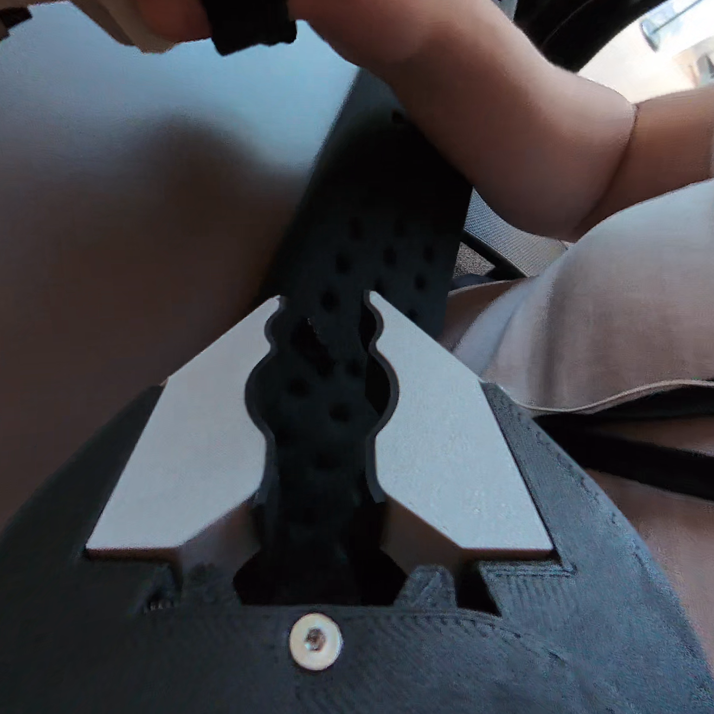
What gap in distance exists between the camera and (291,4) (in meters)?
0.131

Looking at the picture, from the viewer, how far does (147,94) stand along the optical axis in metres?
0.185

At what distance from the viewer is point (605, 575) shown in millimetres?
64

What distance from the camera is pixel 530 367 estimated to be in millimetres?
232

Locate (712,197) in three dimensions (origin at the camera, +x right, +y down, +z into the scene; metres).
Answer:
(0.161, -0.074, 0.208)

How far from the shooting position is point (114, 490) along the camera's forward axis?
7.1 cm

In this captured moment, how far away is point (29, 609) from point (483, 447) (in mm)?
72

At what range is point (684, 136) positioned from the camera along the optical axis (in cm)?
23.6

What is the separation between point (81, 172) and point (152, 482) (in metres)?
0.151

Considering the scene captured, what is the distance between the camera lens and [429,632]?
2.09 inches

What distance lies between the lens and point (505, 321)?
0.850ft

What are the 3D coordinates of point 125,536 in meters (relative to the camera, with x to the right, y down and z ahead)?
(-0.035, 0.027, 0.064)

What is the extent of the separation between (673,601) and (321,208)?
0.187m

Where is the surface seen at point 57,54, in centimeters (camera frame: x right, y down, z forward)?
(-12.4, -12.5, 16.5)

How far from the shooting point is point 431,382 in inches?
3.80

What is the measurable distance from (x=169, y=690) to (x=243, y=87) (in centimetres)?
24.8
